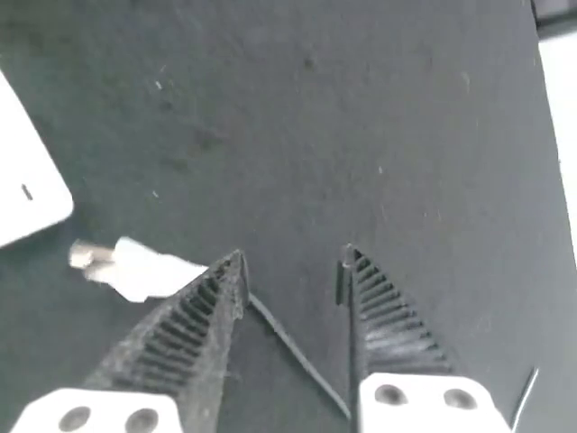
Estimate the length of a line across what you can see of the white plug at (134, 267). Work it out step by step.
True span: about 1.8 cm
Edges: (123, 297), (143, 245)
Span in the image = sqrt((143 - 123)^2 + (297 - 245)^2) = 56 px
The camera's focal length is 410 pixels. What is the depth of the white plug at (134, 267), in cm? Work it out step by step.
Depth = focal length * true span / span in the image = 410 * 1.8 / 56 = 13.2 cm
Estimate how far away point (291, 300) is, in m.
0.184
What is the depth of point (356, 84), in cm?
20.0
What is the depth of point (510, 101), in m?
0.302
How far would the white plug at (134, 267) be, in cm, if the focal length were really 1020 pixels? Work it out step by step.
Depth = focal length * true span / span in the image = 1020 * 1.8 / 56 = 32.8 cm
